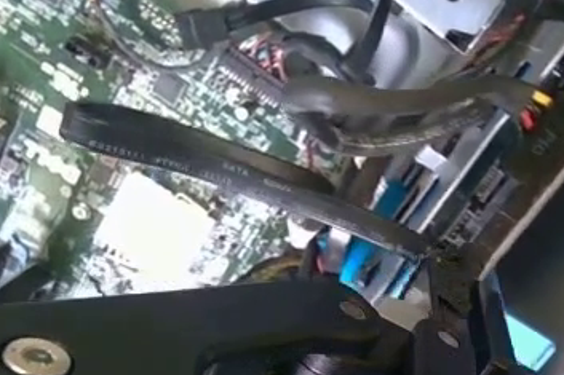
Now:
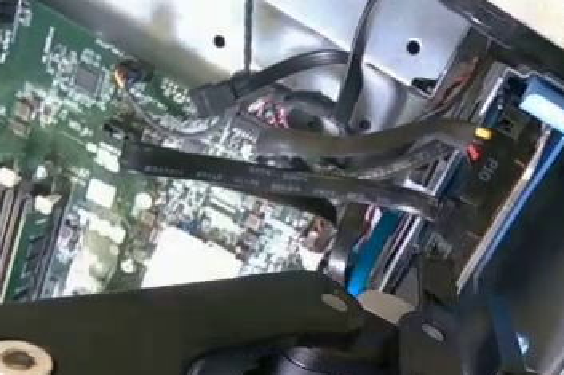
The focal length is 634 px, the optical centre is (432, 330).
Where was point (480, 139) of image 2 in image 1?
[537, 105]
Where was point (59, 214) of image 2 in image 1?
[2, 142]
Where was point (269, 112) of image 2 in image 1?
[263, 53]
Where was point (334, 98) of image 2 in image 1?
[341, 44]
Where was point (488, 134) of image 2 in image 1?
[547, 100]
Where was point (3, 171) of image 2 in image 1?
out of view
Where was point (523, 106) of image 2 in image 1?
out of view
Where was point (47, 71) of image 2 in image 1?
out of view
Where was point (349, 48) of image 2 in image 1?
out of view
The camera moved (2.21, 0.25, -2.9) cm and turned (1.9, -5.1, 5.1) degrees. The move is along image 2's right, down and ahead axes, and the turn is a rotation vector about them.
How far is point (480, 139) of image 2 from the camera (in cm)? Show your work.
In image 1: (537, 105)
Lens distortion: small
With the camera's turn undone = (537, 105) rotated by (-1.9, 5.1, -5.1) degrees = (575, 114)
Shift in x = 575 − 480 = 95 px
Pixels from centre = 575 − 432 = 143 px
Depth = (focal length × move right − pixels from centre × move ahead) / shift = (634 × 2.21 − 143 × (-2.9)) / 95 = (1401.14 − (-414.7)) / 95 = 1815.84 / 95 = 19.1 cm
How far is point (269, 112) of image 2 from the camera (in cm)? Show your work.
In image 1: (263, 53)
Lens distortion: small
With the camera's turn undone = (263, 53) rotated by (-1.9, 5.1, -5.1) degrees = (302, 96)
Shift in x = 302 − 269 = 33 px
Pixels from centre = 302 − 432 = -130 px
Depth = (focal length × move right − pixels from centre × move ahead) / shift = (634 × 2.21 − (-130) × (-2.9)) / 33 = (1401.14 − 377) / 33 = 1024.14 / 33 = 31.0 cm
